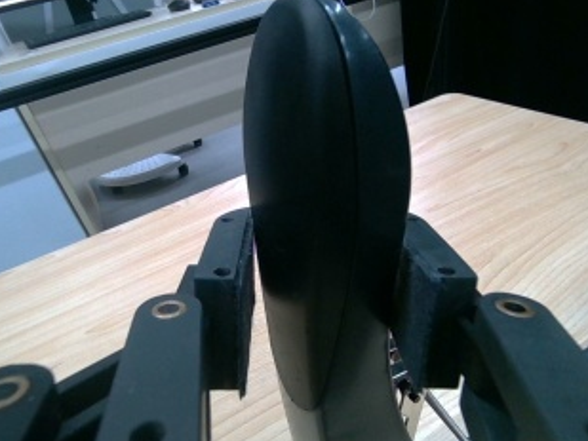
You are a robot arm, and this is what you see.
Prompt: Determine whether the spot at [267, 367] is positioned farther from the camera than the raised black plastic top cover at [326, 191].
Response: yep

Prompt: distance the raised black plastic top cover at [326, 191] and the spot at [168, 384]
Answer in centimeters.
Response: The distance is about 4.1 centimeters.

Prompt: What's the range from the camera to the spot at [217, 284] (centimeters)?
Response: Close to 7.5 centimeters.

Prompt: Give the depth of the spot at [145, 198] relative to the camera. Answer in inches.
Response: Maybe 74.3 inches.

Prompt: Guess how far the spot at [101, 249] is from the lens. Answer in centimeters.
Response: Looks like 49.9 centimeters.

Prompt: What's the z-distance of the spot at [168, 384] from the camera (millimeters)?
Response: Depth: 53 millimeters.

